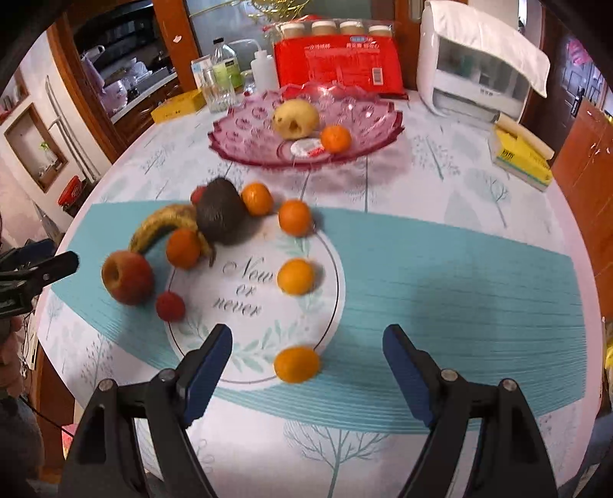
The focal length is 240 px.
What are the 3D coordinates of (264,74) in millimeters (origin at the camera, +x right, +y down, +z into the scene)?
(-109, -484, 448)

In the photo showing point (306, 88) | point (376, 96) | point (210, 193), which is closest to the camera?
point (210, 193)

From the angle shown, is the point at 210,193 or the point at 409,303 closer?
the point at 409,303

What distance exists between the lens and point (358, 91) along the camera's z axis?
0.32 meters

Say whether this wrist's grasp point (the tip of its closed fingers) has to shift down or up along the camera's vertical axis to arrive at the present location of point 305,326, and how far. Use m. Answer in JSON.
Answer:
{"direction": "down", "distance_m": 0.021}

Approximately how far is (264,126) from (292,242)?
0.775 feet

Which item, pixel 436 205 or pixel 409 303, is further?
pixel 436 205

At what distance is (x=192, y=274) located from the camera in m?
0.25

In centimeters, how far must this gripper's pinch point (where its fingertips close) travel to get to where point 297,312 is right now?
8.8

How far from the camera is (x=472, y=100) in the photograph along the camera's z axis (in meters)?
0.30

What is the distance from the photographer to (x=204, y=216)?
230mm

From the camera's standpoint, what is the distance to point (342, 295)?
0.723 ft

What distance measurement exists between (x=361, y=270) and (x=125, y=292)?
258 mm

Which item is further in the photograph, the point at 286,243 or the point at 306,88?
the point at 306,88

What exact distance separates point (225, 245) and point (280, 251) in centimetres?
6.9

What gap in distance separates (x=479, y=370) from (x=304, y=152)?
0.36m

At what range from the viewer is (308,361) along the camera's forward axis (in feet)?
0.56

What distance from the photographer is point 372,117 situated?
307mm

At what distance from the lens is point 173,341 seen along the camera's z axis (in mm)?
210

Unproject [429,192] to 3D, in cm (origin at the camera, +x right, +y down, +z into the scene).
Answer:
(16.4, -9.6, 27.4)

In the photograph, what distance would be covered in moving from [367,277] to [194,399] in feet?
0.63

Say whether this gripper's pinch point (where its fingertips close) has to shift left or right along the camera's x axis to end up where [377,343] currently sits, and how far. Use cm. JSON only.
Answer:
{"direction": "right", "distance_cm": 6.1}

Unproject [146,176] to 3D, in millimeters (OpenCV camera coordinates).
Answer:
(-328, -178, 372)

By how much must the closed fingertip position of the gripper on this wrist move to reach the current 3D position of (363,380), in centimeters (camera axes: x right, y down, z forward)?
(4.7, 6.4, 5.1)

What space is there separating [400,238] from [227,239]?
199 millimetres

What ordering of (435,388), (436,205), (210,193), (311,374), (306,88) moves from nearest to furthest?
(435,388)
(311,374)
(210,193)
(436,205)
(306,88)

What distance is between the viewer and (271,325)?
212mm
